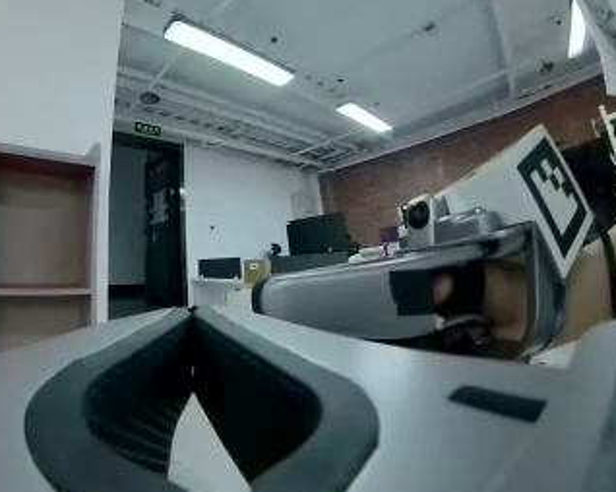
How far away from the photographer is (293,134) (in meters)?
4.04

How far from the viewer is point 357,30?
2306mm

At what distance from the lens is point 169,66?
199.0 cm

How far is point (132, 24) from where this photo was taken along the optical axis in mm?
1341

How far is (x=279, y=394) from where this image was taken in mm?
81

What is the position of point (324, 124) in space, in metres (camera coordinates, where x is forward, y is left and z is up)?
(4.113, -0.310, 1.706)

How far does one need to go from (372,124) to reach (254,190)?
1.98 meters

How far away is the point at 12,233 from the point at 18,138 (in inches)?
9.69

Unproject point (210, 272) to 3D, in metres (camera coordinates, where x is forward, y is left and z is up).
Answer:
(3.407, 1.130, -0.342)

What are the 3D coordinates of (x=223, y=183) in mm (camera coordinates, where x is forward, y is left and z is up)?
(4070, 1187, 899)

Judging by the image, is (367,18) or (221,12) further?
(367,18)

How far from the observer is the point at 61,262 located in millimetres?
517

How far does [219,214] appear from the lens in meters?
3.99

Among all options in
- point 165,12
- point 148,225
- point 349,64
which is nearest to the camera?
point 165,12

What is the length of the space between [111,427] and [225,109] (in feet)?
11.34

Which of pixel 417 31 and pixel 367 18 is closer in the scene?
pixel 367 18

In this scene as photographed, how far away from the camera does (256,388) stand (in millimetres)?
87

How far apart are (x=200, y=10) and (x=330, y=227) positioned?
210.2 cm

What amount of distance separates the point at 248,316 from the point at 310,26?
108.44 inches

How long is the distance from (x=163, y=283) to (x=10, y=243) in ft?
11.43

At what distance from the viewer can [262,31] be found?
2076 millimetres

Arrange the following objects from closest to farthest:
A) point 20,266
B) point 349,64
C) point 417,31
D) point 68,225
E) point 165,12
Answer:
point 20,266, point 68,225, point 165,12, point 417,31, point 349,64
